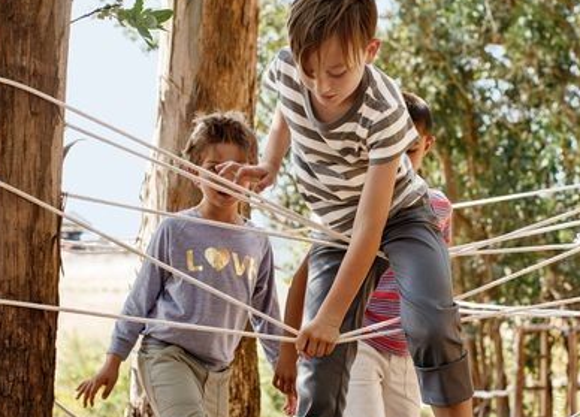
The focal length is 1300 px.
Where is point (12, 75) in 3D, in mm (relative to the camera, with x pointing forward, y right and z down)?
(2126, -450, -215)

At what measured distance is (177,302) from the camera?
9.10 feet

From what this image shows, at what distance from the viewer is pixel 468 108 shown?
1082 cm

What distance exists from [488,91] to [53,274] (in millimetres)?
8895

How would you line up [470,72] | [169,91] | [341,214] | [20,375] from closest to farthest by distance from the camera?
[20,375], [341,214], [169,91], [470,72]

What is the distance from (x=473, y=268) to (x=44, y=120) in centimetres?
933

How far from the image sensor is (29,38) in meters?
2.13

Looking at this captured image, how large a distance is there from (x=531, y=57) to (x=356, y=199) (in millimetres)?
7968

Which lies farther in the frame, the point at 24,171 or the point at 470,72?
the point at 470,72

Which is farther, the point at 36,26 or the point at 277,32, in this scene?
the point at 277,32

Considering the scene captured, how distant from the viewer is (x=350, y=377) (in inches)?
109

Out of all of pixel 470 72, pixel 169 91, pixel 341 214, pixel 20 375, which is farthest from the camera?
pixel 470 72

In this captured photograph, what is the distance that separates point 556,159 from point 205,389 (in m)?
8.10

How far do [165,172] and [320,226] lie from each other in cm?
146

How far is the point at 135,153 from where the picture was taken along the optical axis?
2.20 meters

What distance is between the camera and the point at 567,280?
423 inches

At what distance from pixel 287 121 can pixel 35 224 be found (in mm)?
617

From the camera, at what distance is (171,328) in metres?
2.75

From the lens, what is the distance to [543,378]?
1145 centimetres

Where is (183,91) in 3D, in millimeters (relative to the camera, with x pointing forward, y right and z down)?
(3820, -313, -341)

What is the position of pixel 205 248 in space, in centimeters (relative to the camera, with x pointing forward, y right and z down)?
(283, -18, 9)

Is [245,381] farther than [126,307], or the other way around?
[245,381]

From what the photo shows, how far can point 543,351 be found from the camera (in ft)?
37.9
